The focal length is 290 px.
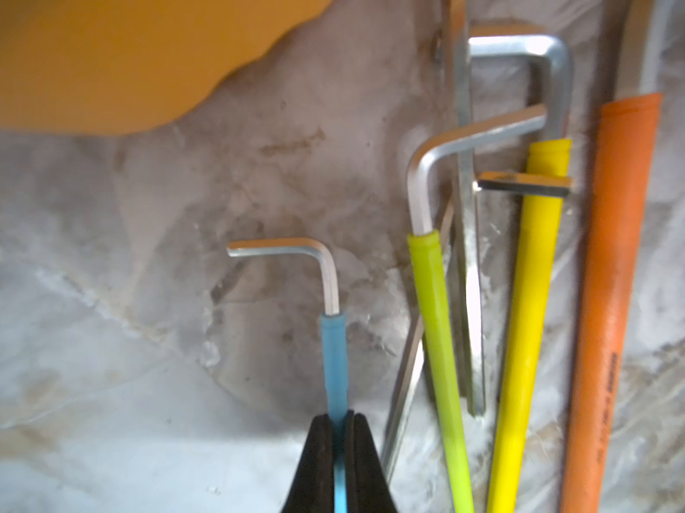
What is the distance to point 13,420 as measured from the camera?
98 mm

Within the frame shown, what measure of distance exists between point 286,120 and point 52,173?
0.07 metres

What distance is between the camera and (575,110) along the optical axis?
0.08 metres

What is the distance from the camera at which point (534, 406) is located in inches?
4.29

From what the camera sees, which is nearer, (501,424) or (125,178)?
(125,178)

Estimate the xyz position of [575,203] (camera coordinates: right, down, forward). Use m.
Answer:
(0.072, -0.015, 0.090)

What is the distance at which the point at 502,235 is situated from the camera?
0.09 metres

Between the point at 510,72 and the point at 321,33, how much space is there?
51 millimetres

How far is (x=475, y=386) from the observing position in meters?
0.10

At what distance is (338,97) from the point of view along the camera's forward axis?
0.256ft

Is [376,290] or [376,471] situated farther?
[376,290]

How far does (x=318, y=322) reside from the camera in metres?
0.10

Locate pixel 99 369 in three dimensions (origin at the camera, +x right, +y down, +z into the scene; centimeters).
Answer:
(-8.1, 3.6, 9.5)

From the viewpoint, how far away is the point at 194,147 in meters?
0.08

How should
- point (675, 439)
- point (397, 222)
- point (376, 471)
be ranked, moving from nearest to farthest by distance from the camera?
point (376, 471) → point (397, 222) → point (675, 439)

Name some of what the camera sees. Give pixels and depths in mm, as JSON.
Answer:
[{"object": "blue hex key", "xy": [333, 356], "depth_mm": 86}]

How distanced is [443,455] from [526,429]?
0.03 m

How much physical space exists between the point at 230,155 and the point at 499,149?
0.08 m
